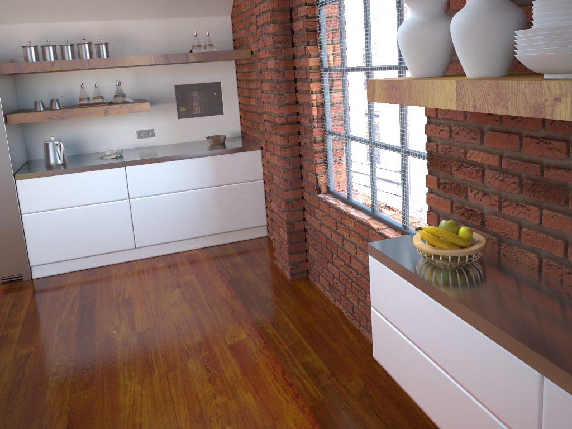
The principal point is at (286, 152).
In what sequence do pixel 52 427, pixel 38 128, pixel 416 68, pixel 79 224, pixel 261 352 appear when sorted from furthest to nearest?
pixel 38 128, pixel 79 224, pixel 261 352, pixel 52 427, pixel 416 68

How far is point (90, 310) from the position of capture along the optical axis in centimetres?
334

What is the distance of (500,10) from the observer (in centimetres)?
125

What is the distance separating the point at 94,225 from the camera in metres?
4.03

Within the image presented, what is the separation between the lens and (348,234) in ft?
9.40

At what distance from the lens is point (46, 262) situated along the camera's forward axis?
3954mm

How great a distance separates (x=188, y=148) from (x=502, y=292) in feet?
11.4

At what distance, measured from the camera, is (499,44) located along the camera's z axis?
127 centimetres

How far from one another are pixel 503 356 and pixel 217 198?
3.32 m

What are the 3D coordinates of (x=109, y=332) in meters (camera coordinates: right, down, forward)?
(-1.10, 1.11, 3.05)

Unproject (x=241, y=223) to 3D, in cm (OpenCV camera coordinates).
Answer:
(-40, 64, 445)

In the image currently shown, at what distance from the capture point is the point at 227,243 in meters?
4.45

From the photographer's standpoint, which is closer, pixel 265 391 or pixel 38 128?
pixel 265 391

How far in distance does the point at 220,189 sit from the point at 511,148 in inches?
121

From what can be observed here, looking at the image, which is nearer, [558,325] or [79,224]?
[558,325]

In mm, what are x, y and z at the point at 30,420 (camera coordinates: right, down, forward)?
(-1195, 1252, 2298)

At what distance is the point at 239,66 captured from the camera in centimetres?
480

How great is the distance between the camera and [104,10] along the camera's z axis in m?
4.39

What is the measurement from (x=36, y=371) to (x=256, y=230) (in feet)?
7.19

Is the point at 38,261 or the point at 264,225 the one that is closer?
the point at 38,261

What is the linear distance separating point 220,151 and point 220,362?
2.01 m

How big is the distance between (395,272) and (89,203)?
304cm

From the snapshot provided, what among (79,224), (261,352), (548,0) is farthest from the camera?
(79,224)
